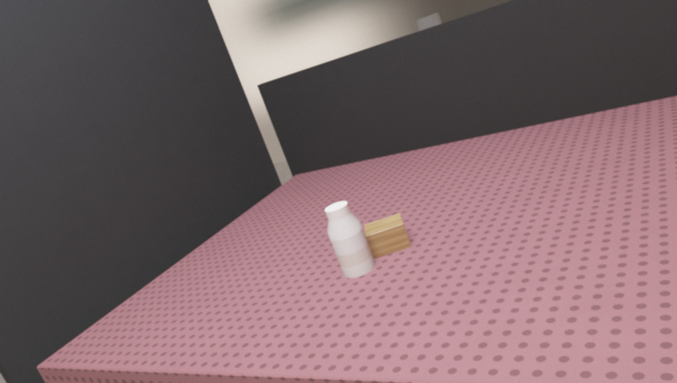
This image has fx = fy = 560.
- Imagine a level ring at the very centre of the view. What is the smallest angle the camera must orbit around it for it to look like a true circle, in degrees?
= 75
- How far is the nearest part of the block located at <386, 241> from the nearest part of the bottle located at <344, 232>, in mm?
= 4
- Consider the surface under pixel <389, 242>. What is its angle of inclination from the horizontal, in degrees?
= 90
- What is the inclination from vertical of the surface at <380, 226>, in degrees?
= 90
